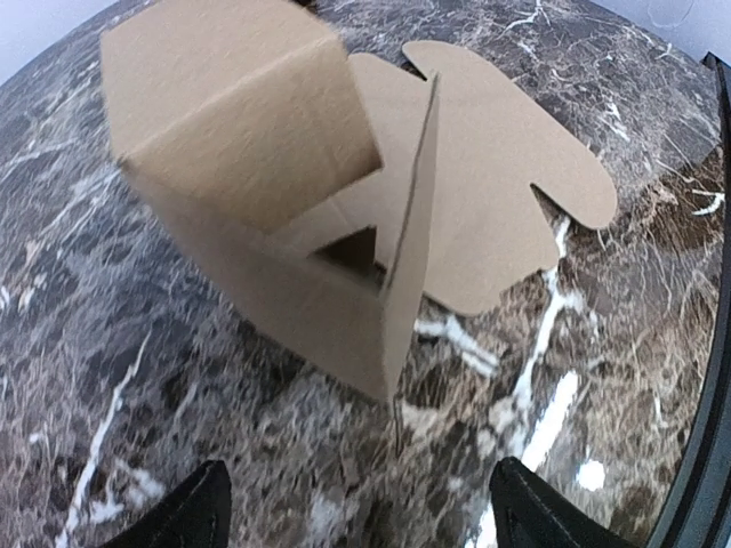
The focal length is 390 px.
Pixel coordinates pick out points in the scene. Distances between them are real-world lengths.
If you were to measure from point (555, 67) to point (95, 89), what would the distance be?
389mm

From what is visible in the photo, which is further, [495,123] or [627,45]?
[627,45]

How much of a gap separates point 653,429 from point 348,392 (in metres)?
0.144

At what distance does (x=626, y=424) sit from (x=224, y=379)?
0.178 meters

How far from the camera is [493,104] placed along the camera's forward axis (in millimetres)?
230

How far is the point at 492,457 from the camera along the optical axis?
0.137 metres

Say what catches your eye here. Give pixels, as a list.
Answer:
- upright walls (263,206)

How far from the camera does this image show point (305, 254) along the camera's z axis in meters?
0.180

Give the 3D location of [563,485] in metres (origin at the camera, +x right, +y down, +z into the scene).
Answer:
(0.085, 0.086, 0.129)

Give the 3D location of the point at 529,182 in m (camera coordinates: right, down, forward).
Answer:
(0.096, -0.052, 0.200)

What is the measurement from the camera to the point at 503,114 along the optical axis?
8.89 inches

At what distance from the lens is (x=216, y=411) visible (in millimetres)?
148

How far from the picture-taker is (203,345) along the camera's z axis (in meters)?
0.161

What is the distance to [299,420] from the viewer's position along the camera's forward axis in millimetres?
147

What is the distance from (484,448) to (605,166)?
0.187 m

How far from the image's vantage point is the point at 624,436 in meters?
0.136

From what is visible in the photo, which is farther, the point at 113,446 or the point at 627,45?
the point at 627,45

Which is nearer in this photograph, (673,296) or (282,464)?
(282,464)
